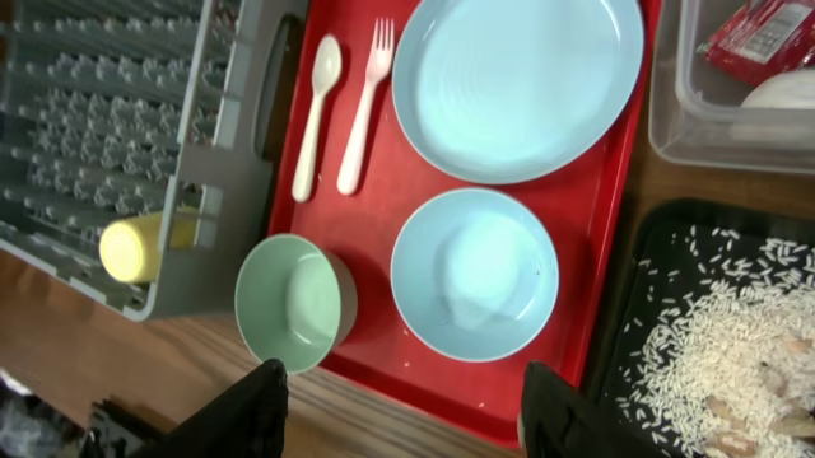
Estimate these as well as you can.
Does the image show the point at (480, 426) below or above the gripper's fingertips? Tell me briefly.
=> The point at (480, 426) appears below the gripper's fingertips in the image.
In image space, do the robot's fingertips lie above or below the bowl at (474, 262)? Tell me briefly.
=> In the image, the robot's fingertips are below the bowl at (474, 262).
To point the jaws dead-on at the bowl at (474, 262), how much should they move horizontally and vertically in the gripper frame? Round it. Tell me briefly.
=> Move the gripper 6 cm right and 9 cm down.
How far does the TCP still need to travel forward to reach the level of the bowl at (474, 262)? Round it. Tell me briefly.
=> I'd say 22 cm.
